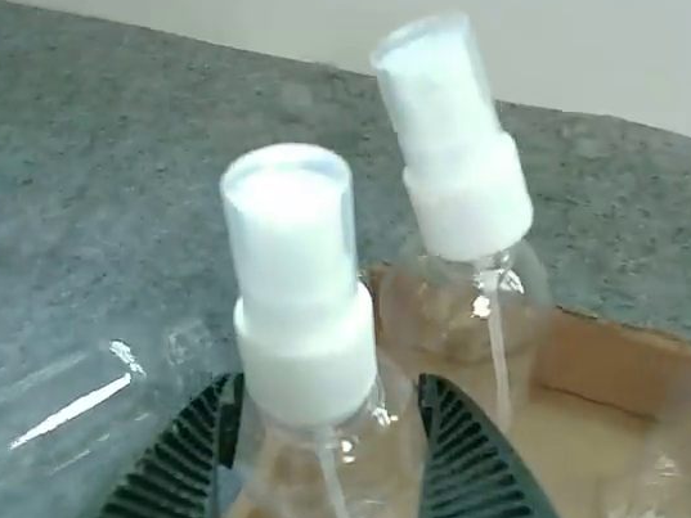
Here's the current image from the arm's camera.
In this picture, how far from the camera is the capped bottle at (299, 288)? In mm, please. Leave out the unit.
81
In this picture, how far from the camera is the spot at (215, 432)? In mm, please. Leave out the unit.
100
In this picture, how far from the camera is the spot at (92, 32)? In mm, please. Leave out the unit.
409
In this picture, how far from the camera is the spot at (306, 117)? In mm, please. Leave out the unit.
334
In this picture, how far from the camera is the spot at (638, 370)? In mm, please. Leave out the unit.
188
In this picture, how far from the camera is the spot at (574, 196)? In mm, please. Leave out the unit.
280
